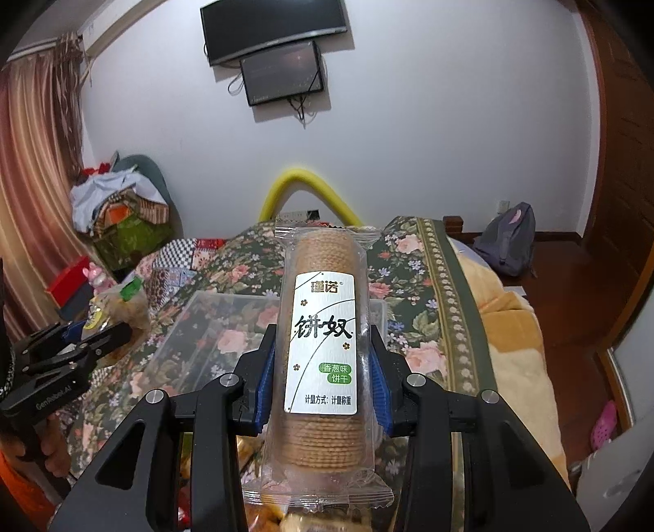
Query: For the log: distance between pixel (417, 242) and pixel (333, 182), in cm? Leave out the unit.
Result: 95.9
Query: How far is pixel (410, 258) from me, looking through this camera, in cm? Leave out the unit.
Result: 46.1
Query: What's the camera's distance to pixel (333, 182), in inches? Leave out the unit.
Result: 52.5
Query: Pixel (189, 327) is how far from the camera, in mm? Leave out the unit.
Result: 296
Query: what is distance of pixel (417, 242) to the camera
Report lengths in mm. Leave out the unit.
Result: 484
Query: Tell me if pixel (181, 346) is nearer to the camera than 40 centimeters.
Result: Yes.
